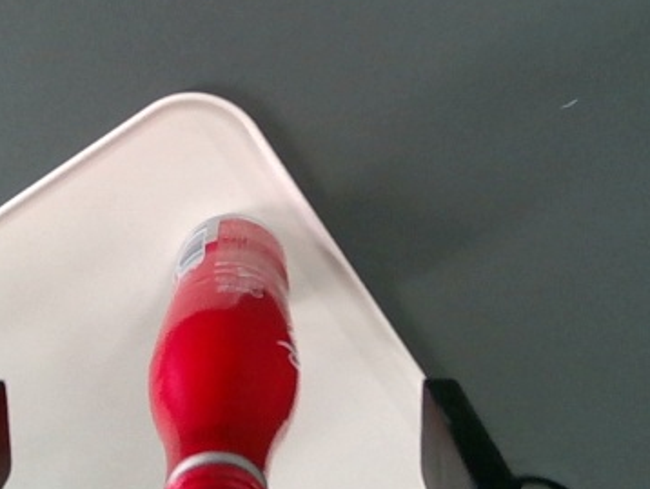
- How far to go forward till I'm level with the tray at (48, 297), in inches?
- 7.2 inches
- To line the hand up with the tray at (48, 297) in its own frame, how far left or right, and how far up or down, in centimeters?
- left by 9.1 centimeters; down by 4.2 centimeters
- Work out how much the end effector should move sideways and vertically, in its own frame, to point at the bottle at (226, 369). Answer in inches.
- right by 0.1 inches; down by 0.8 inches
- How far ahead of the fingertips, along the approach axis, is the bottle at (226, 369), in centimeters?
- 5.5 centimeters
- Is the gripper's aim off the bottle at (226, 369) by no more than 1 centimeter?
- no
